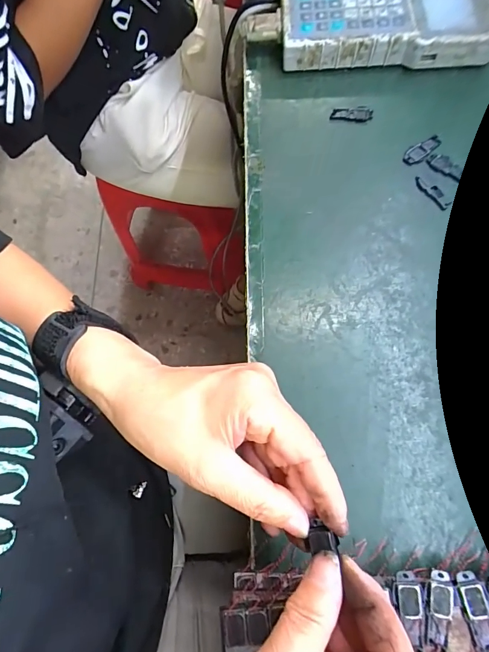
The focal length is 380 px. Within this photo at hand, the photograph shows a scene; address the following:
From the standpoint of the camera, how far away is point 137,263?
1.01 meters

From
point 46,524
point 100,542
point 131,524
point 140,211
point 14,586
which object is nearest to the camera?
point 14,586

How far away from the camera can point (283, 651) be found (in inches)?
6.21

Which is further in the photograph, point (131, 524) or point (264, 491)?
point (131, 524)

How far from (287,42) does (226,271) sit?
0.59m

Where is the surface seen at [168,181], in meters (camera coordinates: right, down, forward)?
(-0.128, -0.242, 0.638)

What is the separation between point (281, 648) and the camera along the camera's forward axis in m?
0.16

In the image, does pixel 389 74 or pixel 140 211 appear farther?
pixel 140 211

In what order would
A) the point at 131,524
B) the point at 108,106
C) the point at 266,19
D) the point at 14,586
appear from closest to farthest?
1. the point at 14,586
2. the point at 131,524
3. the point at 266,19
4. the point at 108,106

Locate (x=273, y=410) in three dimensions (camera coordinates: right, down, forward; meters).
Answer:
(0.014, 0.041, 0.185)

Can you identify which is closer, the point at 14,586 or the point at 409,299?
the point at 14,586

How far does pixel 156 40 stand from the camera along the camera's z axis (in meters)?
0.52

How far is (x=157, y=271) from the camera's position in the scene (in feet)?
3.34

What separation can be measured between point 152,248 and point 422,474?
1.06m

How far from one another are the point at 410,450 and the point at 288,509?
0.401ft

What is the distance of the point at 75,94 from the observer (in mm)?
534

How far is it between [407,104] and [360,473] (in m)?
0.34

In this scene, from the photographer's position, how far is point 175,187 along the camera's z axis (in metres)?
0.65

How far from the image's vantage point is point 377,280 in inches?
12.30

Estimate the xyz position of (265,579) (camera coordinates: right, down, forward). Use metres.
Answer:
(0.013, 0.159, 0.239)

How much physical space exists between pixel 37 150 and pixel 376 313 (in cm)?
132.6

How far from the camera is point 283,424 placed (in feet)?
0.61

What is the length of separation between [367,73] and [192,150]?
0.29m
